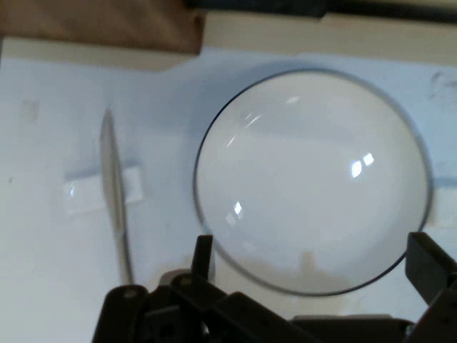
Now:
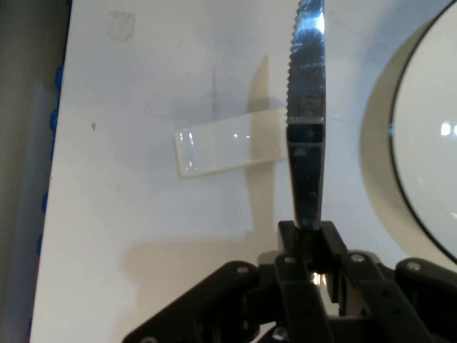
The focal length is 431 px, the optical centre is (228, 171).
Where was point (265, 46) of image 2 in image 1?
[127, 124]
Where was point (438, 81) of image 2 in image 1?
[233, 149]
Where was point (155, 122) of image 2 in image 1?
[52, 177]
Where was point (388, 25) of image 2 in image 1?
[207, 110]
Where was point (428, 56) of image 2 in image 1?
[219, 134]
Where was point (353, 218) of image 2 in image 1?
[186, 242]
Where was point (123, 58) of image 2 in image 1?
[31, 132]
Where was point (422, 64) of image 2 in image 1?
[216, 140]
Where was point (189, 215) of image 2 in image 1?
[75, 243]
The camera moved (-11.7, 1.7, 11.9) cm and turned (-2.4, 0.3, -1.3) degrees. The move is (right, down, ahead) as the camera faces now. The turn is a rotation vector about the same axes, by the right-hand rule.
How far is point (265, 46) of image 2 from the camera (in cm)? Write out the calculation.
Same point in image 1: (127, 124)
Lens distortion: small
Corrected for the turn = (127, 124) rotated by (2.4, -0.3, 1.3) degrees = (125, 103)
Shift in x = 125 − 265 = -140 px
Pixels from centre = 125 − 228 = -103 px
Depth = (focal length × move right − pixels from centre × move ahead) ÷ shift = (431 × (-11.7) − (-103) × 11.9) ÷ (-140) = (-5042.7 − (-1225.7)) ÷ (-140) = -3817 ÷ (-140) = 27.3 cm
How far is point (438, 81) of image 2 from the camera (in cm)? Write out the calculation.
Same point in image 1: (233, 149)
Lens distortion: small
Corrected for the turn = (233, 149) rotated by (2.4, -0.3, 1.3) degrees = (231, 131)
Shift in x = 231 − 438 = -207 px
Pixels from centre = 231 − 228 = 3 px
Depth = (focal length × move right − pixels from centre × move ahead) ÷ shift = (431 × (-11.7) − 3 × 11.9) ÷ (-207) = (-5042.7 − 35.7) ÷ (-207) = -5078.4 ÷ (-207) = 24.5 cm
